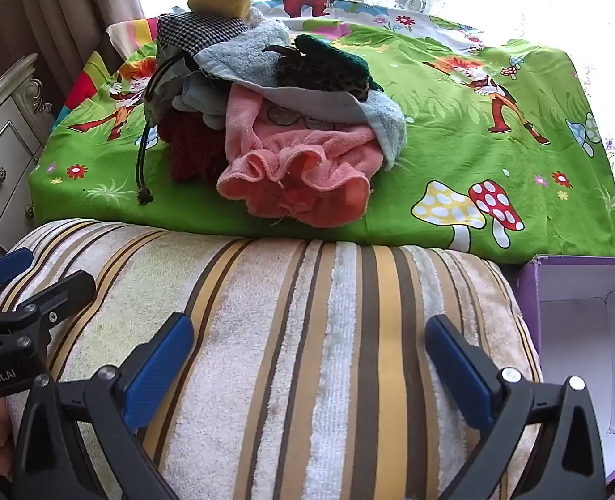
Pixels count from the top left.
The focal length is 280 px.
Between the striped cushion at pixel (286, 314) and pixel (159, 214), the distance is 16 cm.
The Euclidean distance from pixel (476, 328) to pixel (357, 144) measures 13 cm.
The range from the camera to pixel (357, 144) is 17 cm.
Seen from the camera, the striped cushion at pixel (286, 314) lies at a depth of 11 cm.
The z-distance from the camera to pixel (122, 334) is 10 cm.
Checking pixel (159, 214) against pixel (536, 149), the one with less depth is pixel (159, 214).
